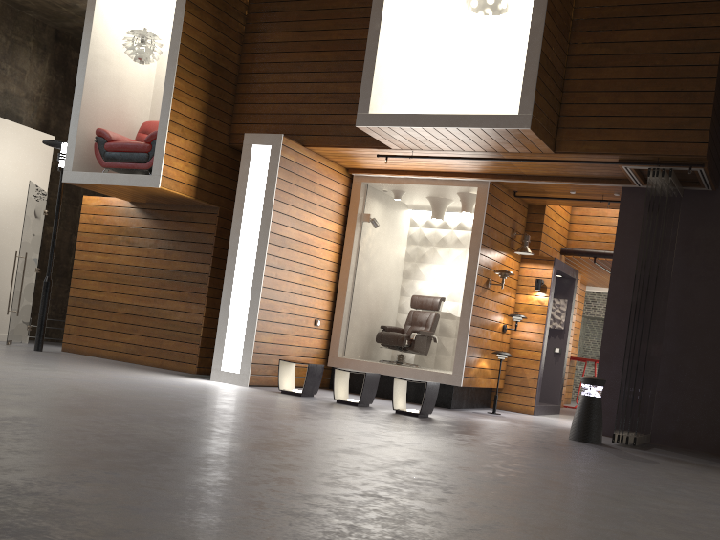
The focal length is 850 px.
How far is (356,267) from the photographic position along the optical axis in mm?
11906

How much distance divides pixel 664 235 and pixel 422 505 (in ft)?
19.6

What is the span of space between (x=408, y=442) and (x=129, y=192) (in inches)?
243

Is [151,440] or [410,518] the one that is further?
[151,440]

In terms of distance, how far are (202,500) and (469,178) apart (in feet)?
26.5

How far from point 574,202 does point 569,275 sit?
5.17 ft

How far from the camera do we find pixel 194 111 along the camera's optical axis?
10840 mm

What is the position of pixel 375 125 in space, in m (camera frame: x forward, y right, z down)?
(9.35, 0.17, -1.56)

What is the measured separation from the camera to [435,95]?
428 inches

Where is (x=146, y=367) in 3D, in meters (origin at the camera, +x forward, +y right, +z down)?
(11.34, -2.82, 1.30)

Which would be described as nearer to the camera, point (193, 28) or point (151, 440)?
point (151, 440)

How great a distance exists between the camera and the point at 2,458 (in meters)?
3.84

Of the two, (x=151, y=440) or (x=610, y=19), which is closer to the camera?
(x=151, y=440)

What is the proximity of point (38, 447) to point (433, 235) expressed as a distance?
9.40 metres

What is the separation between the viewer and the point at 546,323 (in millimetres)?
12123

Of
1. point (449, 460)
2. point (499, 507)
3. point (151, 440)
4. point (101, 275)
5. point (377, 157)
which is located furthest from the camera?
point (101, 275)

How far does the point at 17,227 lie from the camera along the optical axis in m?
13.0

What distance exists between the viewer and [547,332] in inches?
480

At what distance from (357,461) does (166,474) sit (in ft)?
4.97

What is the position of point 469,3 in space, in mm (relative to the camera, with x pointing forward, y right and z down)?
(9889, 1265, -3037)

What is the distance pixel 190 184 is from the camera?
10.9 meters

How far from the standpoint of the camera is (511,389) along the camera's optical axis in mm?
12225

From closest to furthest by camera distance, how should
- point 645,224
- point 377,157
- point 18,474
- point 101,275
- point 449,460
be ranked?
point 18,474 < point 449,460 < point 645,224 < point 377,157 < point 101,275
